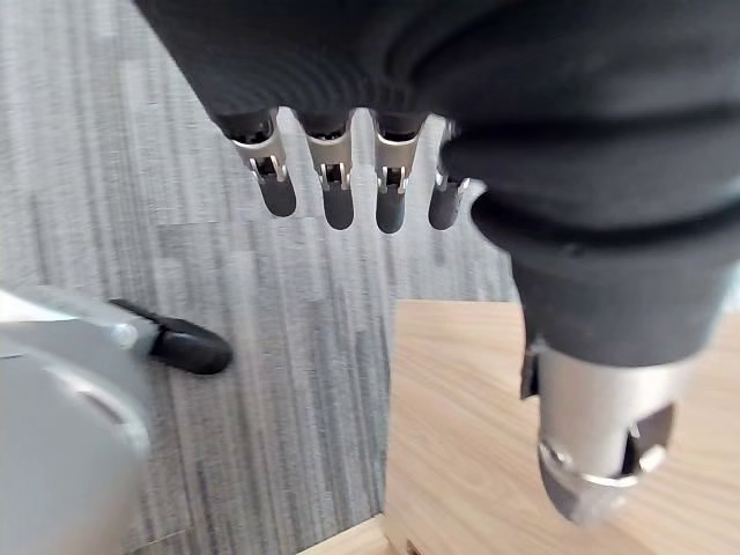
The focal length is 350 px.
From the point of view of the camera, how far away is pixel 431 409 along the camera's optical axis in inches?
18.51

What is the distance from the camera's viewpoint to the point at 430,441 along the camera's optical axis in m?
0.471

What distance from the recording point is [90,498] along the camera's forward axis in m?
0.195

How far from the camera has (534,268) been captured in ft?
0.199

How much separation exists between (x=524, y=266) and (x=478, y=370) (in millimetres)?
356

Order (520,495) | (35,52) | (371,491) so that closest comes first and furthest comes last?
(520,495) < (35,52) < (371,491)

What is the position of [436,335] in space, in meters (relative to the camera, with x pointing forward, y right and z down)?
(0.466, 0.074, 0.065)

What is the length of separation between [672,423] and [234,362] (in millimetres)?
600

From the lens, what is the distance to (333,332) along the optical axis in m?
0.660

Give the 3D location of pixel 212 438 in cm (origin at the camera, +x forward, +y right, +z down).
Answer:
(56.4, -27.2, 24.4)

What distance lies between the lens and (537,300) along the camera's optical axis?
0.065 meters

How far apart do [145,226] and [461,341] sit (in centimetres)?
48.1

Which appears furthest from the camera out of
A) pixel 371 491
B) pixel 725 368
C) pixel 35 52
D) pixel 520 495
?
pixel 371 491

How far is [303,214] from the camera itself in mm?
629

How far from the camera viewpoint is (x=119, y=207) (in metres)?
0.501

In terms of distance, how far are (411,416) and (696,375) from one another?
35.5cm

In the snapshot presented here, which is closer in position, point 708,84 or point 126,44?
point 708,84

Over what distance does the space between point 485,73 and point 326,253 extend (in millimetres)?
619

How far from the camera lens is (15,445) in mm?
172

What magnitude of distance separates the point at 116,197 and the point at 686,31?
2.055 feet

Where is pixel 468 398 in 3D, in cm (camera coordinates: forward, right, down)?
(40.8, 10.3, 12.9)

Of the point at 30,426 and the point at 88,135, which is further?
the point at 88,135

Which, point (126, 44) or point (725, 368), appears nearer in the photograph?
point (725, 368)
